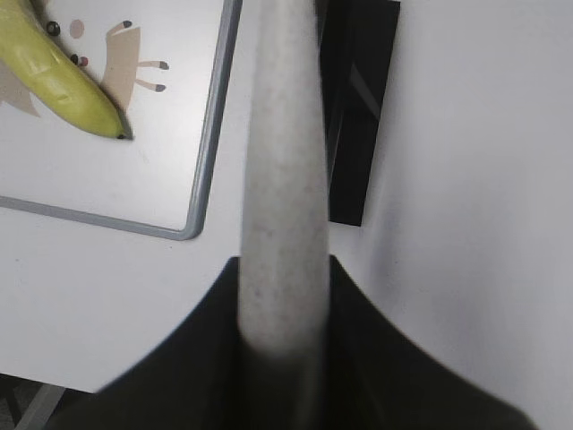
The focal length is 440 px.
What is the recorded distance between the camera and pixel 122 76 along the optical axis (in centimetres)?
31.4

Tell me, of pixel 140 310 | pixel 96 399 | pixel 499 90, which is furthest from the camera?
pixel 140 310

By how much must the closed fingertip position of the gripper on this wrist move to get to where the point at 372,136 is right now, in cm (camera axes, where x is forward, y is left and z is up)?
(18.8, -6.1, 6.9)

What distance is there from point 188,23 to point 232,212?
0.447 feet

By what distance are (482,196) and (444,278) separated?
0.063 meters

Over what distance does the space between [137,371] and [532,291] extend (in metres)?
0.312

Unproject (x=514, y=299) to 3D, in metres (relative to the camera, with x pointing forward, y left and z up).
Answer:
(0.312, -0.159, -0.071)

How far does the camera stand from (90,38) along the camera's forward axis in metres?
0.314

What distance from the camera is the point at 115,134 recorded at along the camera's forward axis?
0.996 feet

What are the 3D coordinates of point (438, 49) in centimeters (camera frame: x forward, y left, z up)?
(30.6, -10.4, 10.3)

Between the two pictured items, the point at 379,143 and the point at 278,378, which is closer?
the point at 278,378

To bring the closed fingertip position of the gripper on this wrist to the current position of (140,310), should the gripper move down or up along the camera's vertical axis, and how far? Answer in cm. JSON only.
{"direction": "down", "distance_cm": 5.9}

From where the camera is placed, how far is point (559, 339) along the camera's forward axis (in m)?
0.311

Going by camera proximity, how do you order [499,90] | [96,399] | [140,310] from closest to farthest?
[96,399] → [499,90] → [140,310]

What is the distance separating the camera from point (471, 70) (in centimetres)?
30.5

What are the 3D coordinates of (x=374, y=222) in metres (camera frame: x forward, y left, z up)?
(0.316, -0.062, -0.018)

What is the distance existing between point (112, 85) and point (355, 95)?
0.183 metres

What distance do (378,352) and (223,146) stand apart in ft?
0.859

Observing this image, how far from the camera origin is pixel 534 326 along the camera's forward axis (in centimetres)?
31.2

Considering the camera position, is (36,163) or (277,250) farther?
(36,163)

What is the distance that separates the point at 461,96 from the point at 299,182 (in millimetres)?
265

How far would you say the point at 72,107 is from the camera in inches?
11.41

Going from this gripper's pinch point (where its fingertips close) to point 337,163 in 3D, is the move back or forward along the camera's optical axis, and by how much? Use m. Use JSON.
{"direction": "forward", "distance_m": 0.189}

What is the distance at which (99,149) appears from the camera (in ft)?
1.047

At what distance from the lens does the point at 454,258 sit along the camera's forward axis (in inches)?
12.34

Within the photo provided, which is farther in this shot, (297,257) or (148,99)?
(148,99)

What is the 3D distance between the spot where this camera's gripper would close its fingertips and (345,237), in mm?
202
